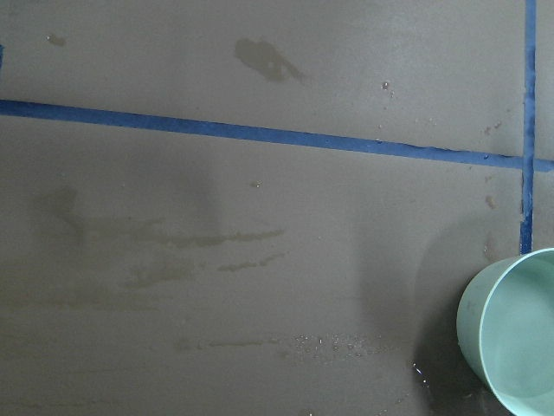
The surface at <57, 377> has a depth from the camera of 10 inches.
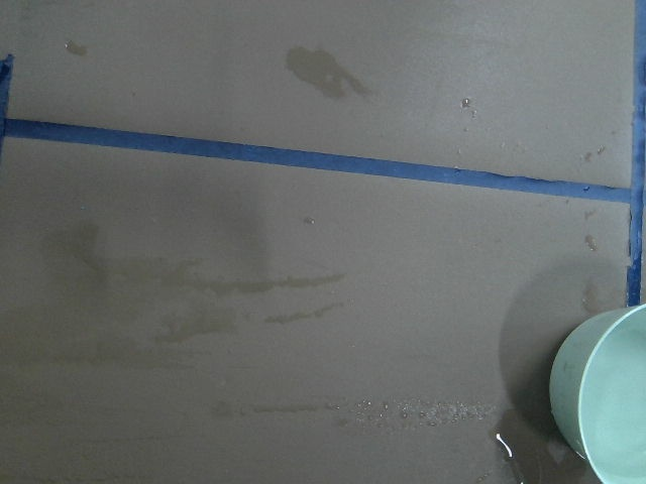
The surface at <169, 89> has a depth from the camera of 11 inches.
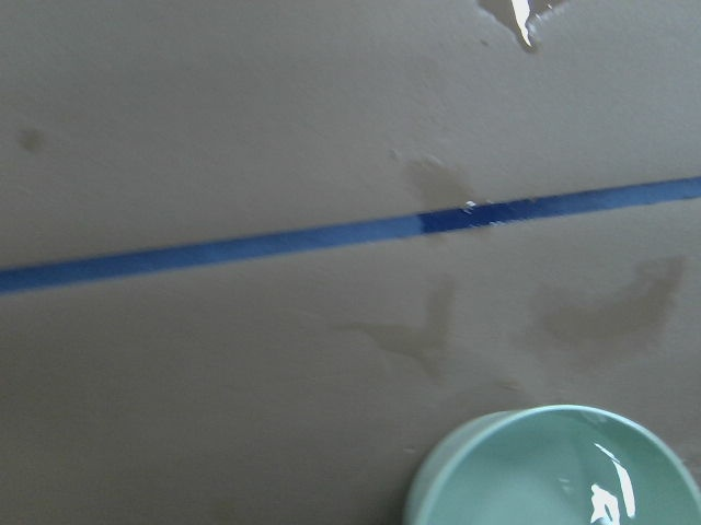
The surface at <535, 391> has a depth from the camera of 9 inches.
